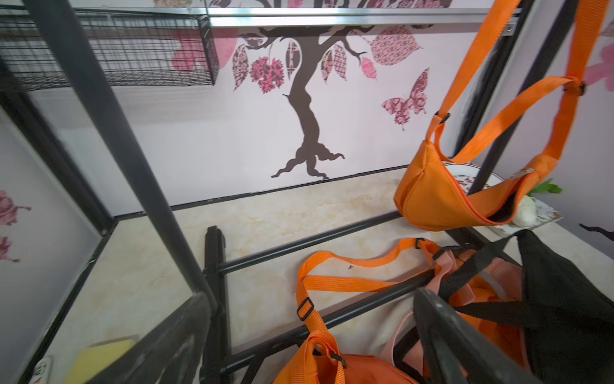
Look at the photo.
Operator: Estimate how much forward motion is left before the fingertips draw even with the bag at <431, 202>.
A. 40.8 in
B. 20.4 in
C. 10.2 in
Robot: C
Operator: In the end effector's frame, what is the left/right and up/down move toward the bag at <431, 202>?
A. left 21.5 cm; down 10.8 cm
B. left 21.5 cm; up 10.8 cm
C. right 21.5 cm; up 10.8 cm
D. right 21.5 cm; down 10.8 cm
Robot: D
